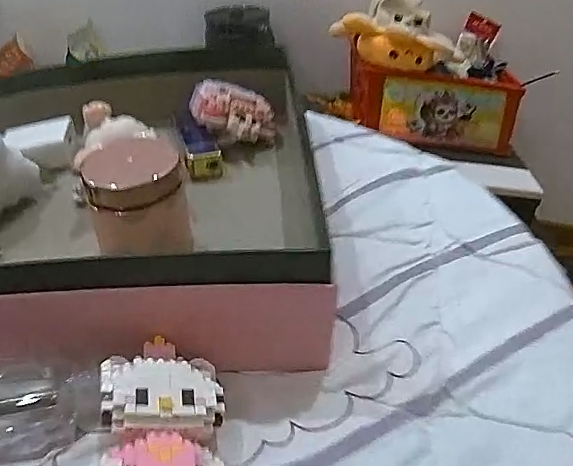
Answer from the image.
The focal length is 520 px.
Is the camera closer to the spot at pixel (566, 164) than to the spot at pixel (261, 273)?
Answer:
Nope.
Need the camera-distance difference: the spot at pixel (244, 161) minus the spot at pixel (184, 404). (Unit: m) Leave out the unit.
Answer:
0.162
Distance of the spot at pixel (165, 163) from camera < 0.12 m?
Answer:
Nope.
how far between the spot at pixel (566, 164) and the spot at pixel (167, 359)
(Unit: m) Leave out the unit.
Answer:
1.422
Straight-line distance, the spot at pixel (165, 163) to the spot at pixel (261, 273)? (Unit: m) Leave out the unit.
Answer:
0.078
